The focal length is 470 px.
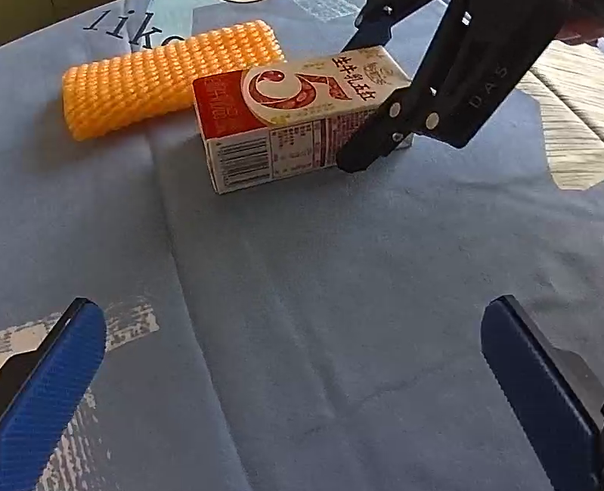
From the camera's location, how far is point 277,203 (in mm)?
230

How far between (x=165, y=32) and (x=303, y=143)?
0.171 metres

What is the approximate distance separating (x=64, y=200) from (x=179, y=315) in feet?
0.332

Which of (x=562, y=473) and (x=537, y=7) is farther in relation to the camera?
(x=537, y=7)

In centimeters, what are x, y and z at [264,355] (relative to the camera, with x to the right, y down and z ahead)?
(-1.5, 4.5, 18.6)

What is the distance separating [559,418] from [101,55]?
33.7 cm

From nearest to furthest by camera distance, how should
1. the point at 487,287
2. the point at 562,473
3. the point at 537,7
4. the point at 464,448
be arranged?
the point at 562,473
the point at 537,7
the point at 464,448
the point at 487,287

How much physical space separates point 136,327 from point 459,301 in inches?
5.55

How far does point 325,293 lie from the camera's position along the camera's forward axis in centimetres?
20.2

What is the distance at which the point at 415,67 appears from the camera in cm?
29.5

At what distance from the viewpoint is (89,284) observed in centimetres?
20.4

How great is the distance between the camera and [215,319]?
195 mm

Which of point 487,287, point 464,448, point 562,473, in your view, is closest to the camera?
point 562,473

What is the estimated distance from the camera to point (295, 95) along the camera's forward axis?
221 mm

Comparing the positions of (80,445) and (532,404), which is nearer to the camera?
(532,404)

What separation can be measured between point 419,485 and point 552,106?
248mm

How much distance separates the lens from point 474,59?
16.2cm

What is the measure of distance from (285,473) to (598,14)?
250 millimetres

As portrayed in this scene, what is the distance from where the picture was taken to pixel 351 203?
22.9cm

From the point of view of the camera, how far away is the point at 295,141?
22.1 centimetres

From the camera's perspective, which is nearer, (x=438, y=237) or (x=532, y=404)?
(x=532, y=404)

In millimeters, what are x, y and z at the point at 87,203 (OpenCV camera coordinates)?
(-115, -20, 231)

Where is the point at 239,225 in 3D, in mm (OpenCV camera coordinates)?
(-30, -9, 223)
